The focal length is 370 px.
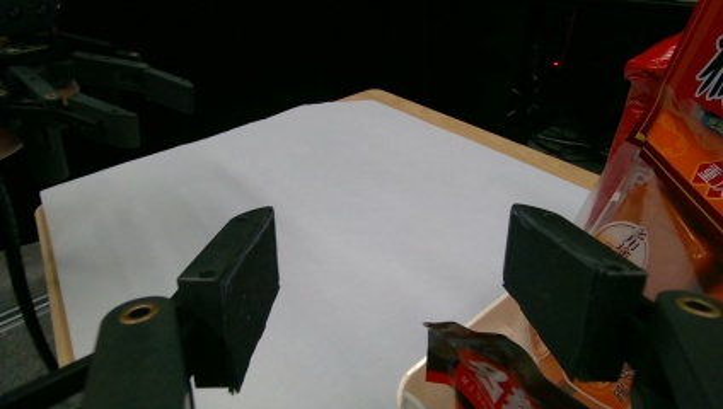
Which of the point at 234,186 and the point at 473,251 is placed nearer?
the point at 473,251

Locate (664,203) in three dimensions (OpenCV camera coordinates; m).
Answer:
(0.144, 0.000, 0.175)

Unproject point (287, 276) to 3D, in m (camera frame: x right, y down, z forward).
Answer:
(-0.068, 0.067, 0.344)

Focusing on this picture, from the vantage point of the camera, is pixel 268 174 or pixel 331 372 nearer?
pixel 331 372

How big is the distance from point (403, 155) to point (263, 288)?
44.2 centimetres

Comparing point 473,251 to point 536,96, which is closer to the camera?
point 473,251

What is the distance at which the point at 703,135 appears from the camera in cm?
16.8

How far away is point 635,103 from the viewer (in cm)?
22.7

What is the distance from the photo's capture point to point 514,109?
1785 millimetres

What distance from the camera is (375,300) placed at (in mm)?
319

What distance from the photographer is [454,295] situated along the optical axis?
32.0 cm

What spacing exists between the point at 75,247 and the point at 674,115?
0.505 m

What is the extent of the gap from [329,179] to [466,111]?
139.8 centimetres

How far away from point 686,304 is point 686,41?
18.5cm

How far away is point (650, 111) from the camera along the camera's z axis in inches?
7.96

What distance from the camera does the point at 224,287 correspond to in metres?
0.065

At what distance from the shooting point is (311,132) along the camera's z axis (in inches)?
22.62

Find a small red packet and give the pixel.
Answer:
(486,372)
